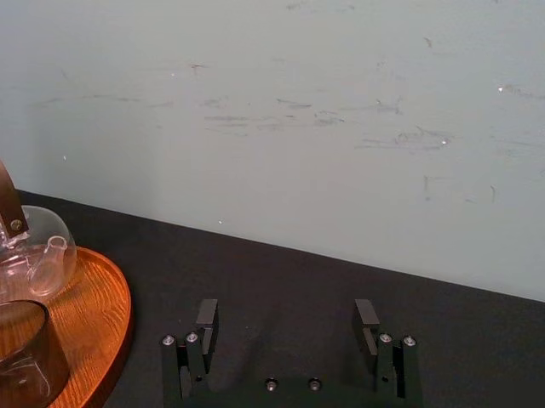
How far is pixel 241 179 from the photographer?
0.432 metres

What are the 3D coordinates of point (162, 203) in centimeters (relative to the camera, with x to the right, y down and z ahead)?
(-16.9, -0.8, 50.3)

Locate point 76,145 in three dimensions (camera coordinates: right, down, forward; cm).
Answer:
(-31.3, -10.0, 52.5)

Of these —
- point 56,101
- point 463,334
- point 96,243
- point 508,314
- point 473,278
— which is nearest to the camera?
point 463,334

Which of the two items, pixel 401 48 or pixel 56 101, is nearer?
pixel 401 48

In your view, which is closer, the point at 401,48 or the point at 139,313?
the point at 401,48

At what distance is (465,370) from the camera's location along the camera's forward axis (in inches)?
10.62

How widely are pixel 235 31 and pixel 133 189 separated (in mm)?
286

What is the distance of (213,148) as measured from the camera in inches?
16.87

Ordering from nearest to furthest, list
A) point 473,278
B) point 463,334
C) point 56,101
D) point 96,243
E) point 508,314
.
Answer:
1. point 463,334
2. point 508,314
3. point 473,278
4. point 96,243
5. point 56,101

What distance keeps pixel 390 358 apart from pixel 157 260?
13.07 inches

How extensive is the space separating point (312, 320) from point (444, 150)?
211 mm

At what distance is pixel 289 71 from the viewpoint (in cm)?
35.3

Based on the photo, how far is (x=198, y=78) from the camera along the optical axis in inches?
15.63

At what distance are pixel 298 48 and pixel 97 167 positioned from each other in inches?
14.54

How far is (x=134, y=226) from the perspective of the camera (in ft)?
1.621

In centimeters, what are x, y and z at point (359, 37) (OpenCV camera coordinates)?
(8.1, -16.3, 31.6)

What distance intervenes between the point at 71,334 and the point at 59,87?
374 mm

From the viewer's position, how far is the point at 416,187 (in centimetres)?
35.3

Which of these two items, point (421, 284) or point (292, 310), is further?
point (421, 284)

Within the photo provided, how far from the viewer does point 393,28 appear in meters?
0.302

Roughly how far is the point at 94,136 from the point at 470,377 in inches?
21.53

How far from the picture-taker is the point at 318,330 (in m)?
0.310
